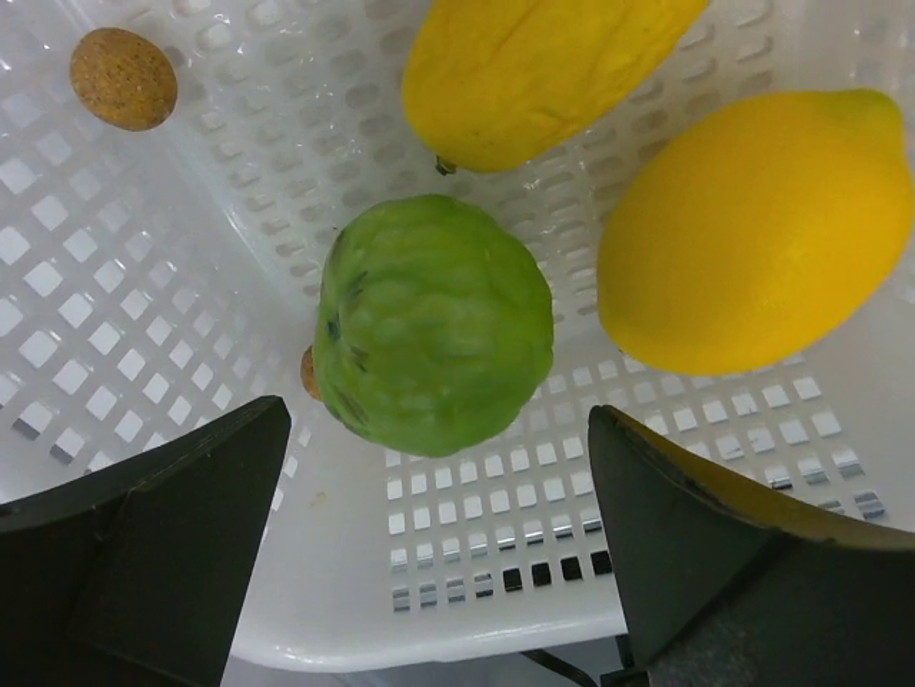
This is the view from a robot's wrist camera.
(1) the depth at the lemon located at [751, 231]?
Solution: I'd say 13.4 centimeters.
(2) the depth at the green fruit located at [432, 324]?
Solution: I'd say 14.1 centimeters.
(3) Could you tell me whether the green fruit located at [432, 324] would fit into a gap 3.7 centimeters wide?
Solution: no
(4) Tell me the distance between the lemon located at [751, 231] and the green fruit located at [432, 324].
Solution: It's about 8.0 centimeters.
